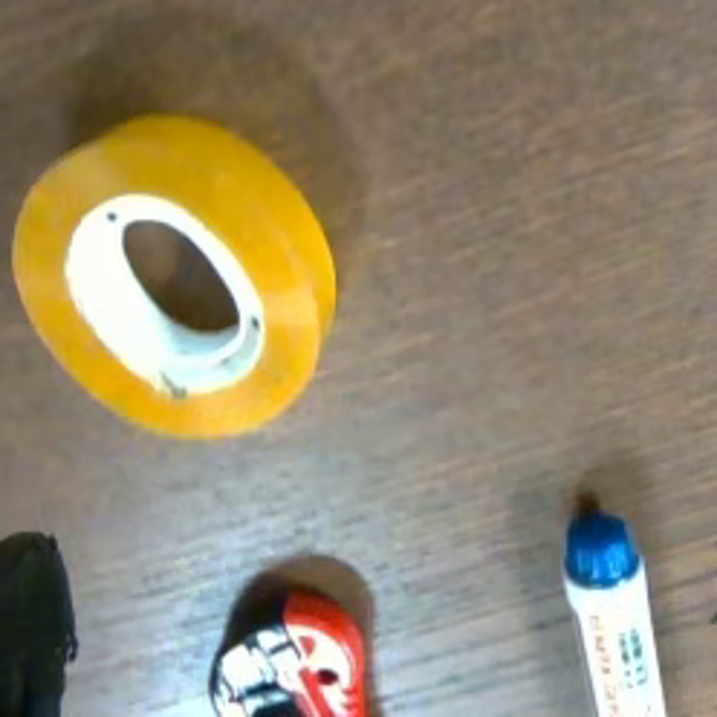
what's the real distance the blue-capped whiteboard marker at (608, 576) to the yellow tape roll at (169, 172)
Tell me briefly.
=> My estimate is 0.112 m.
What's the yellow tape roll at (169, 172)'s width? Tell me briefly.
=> 0.053 m or so.
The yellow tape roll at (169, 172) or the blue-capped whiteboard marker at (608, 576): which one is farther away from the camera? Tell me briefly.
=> The blue-capped whiteboard marker, I'd say.
